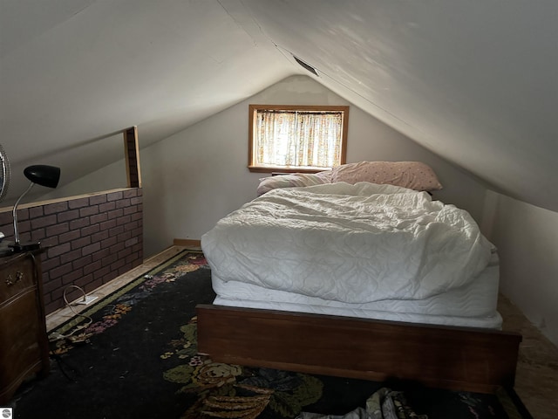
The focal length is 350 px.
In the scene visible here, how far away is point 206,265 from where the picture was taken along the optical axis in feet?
11.1

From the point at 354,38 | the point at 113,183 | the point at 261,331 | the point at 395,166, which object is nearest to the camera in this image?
the point at 354,38

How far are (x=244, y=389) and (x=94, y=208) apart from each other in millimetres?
1813

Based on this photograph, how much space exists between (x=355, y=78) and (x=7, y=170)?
72.9 inches

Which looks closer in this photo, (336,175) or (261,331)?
(261,331)

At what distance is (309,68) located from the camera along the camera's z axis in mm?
3018

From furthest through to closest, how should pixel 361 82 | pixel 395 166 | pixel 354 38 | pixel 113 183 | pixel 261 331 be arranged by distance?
pixel 113 183, pixel 395 166, pixel 361 82, pixel 261 331, pixel 354 38

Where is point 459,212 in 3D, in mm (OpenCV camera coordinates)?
(1059, 18, 2059)

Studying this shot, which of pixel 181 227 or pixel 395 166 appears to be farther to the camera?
pixel 181 227

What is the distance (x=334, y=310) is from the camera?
1.65m

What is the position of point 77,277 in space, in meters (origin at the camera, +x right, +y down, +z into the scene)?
(-1.44, 0.48, 2.49)

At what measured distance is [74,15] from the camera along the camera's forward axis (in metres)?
1.40

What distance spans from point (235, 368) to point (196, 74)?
207 cm

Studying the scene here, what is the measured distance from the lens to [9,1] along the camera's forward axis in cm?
114

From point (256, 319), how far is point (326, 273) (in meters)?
0.41

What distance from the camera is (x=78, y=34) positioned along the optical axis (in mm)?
1534

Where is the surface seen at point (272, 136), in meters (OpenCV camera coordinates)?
(-0.08, -0.84, 4.05)

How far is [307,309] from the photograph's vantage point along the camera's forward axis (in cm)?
167

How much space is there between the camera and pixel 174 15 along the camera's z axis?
177 cm

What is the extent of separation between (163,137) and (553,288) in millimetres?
3792

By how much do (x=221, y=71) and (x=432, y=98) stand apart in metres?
1.90

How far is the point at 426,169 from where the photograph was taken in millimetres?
3404

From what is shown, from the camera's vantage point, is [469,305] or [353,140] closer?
[469,305]
